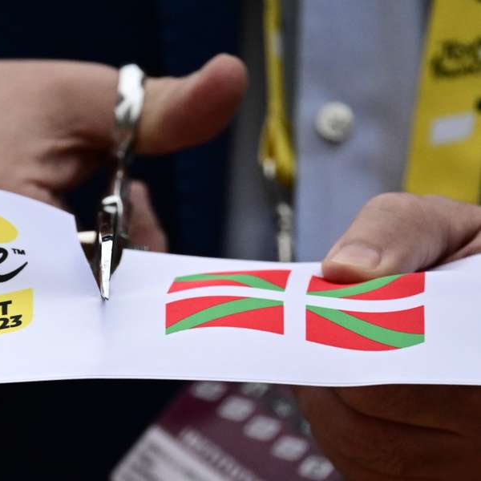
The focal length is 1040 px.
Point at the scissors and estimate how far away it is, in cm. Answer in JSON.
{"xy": [118, 183], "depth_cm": 39.1}
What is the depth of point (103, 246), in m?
0.323
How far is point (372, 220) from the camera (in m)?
0.331
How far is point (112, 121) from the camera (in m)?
0.413
